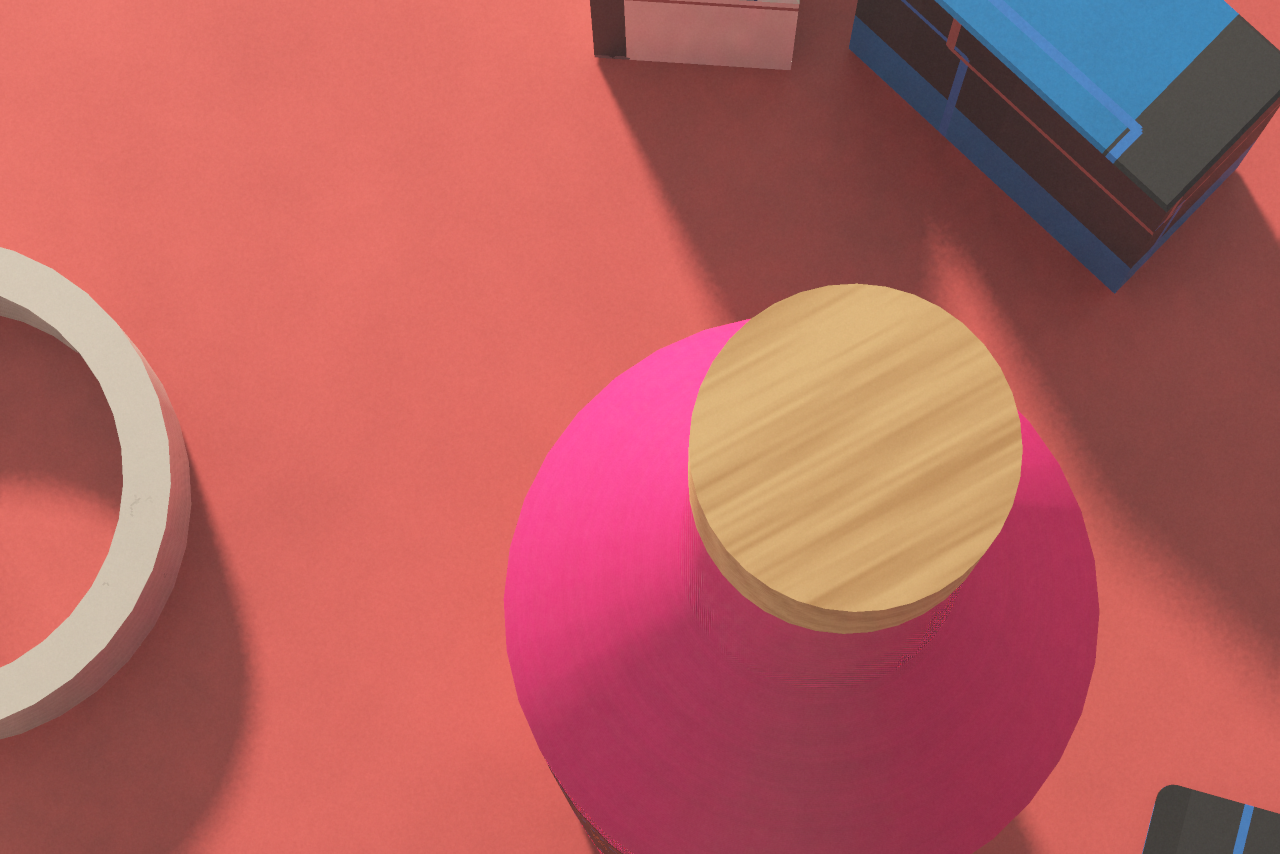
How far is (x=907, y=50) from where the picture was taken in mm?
561

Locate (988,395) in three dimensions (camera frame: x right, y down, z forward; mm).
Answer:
(31, -3, 271)

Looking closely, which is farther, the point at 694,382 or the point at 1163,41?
the point at 1163,41

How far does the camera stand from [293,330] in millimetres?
581

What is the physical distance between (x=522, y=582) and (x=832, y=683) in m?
0.065

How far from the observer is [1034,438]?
0.384m

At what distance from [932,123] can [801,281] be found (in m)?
0.040

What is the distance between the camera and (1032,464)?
37.3cm

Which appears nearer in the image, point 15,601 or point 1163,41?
point 1163,41

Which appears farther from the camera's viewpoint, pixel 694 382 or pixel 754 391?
pixel 694 382

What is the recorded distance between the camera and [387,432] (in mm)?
577

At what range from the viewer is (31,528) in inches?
22.61

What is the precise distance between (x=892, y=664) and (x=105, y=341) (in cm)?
27.0

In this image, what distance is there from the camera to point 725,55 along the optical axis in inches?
22.92

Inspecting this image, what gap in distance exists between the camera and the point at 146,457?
55.2 centimetres

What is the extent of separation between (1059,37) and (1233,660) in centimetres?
12.6

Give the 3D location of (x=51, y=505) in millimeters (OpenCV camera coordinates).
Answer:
(-113, 15, 575)
